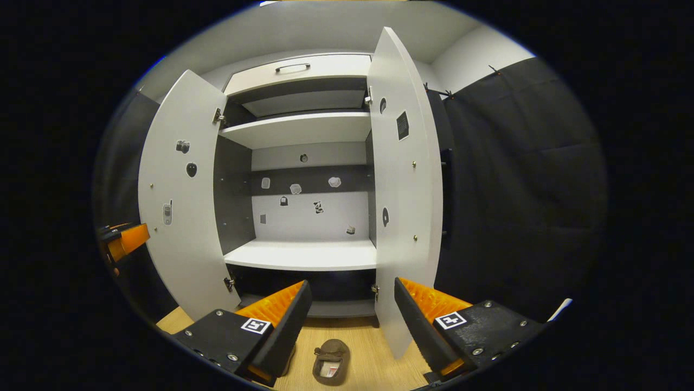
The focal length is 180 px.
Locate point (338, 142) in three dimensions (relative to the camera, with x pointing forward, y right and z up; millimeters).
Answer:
(760, -42, 301)

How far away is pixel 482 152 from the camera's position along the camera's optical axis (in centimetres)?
83.6

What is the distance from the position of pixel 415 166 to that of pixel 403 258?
0.17 meters

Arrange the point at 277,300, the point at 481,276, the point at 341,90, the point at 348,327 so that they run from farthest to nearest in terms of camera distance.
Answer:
the point at 481,276 → the point at 341,90 → the point at 348,327 → the point at 277,300

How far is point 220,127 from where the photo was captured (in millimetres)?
458

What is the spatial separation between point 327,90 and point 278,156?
40.1 cm

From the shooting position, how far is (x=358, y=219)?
0.79 m

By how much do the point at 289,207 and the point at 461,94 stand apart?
59.82 inches

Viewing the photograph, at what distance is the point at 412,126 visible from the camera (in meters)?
0.21

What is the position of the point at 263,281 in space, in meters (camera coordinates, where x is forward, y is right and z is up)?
(0.606, -0.358, -0.392)

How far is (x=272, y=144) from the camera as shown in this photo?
69.3cm

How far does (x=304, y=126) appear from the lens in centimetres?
53.8

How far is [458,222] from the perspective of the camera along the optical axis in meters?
1.01

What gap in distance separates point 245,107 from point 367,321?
1.13 meters

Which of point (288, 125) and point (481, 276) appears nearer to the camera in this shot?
point (288, 125)

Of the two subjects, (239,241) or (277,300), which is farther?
(239,241)

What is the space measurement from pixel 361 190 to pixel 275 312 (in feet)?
2.35

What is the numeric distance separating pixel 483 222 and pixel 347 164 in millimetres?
922

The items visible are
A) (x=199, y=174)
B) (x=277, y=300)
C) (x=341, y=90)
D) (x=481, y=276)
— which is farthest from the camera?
(x=481, y=276)

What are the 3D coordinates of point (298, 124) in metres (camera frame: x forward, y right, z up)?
(0.514, -0.164, 0.284)

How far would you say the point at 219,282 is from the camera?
39.4 centimetres

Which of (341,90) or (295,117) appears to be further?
(341,90)

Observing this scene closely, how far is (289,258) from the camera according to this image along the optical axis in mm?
504
